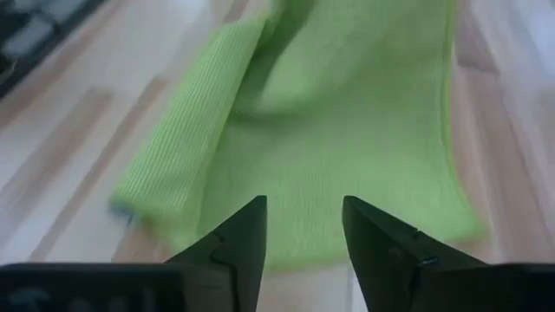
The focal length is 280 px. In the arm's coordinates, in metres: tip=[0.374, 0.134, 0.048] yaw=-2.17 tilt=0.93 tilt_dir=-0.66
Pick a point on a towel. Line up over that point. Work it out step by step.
Towel: pixel (305, 120)
Spot straight below the gripper: (287, 249)
Offset right in the picture ≈ 0.015 m
Offset up in the picture ≈ 0.094 m
Picture right, in the arm's axes = (cos(yaw), sin(yaw)) = (cos(-2.17), sin(-2.17)) = (-0.564, -0.826)
Picture up, in the arm's axes = (-sin(yaw), cos(yaw)) = (0.826, -0.564)
Move = offset right × picture right + offset up × picture up = 0.015 × (-0.564, -0.826) + 0.094 × (0.826, -0.564) = (0.069, -0.065) m
New position = tip + move = (0.374, 0.134) + (0.069, -0.065) = (0.443, 0.069) m
Length of the move = √(0.069² + (-0.065)²) = 0.095 m
Lined up before moving (within 0.02 m)? 0.095 ≥ 0.02, so no
